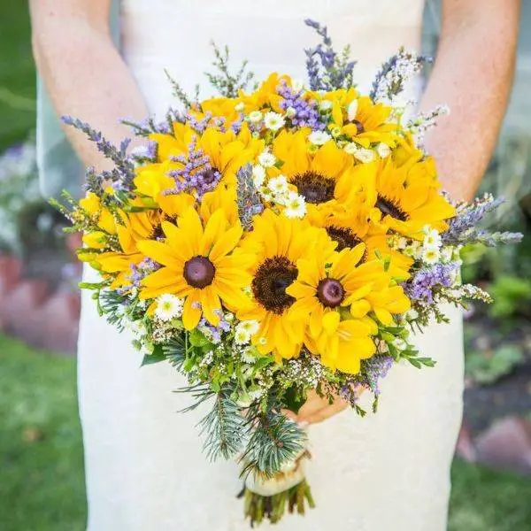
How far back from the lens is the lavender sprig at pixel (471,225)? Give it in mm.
966
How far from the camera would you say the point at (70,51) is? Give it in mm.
1182
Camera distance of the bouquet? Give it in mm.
909
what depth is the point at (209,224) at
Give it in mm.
893
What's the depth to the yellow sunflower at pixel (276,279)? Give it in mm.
913
